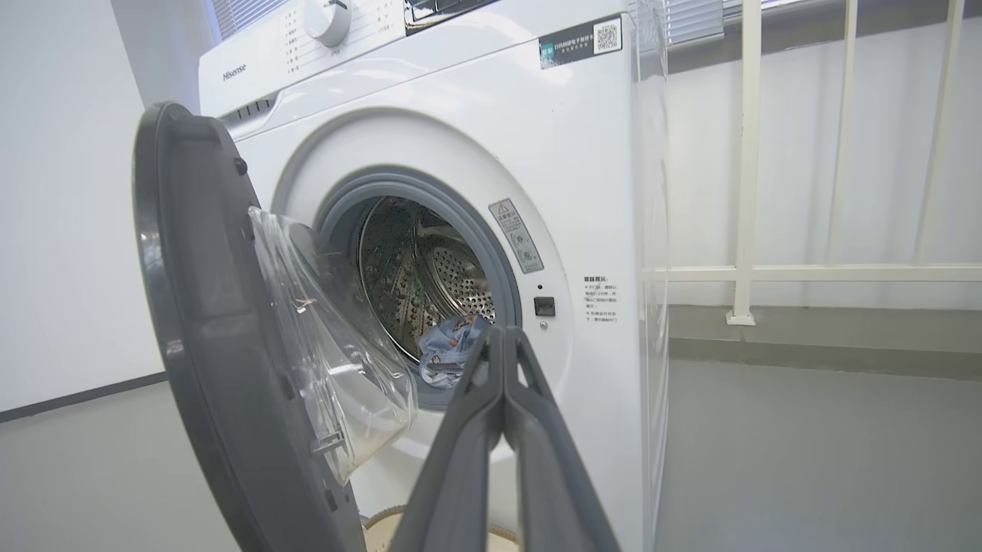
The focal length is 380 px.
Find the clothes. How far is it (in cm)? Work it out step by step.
Position in the image: (449, 349)
Opposite edges: (426, 382), (465, 315)
Size in pixels = √((465 − 426)² + (382 − 315)²) = 78 px
True size ≈ 11.5 cm
Depth = focal length × true size ÷ size in pixels = 380 × 11.5 ÷ 78 = 56.0 cm
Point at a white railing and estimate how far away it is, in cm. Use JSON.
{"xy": [749, 230], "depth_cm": 90.6}
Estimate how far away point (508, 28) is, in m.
0.312
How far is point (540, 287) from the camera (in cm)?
38.7
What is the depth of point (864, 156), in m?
0.833
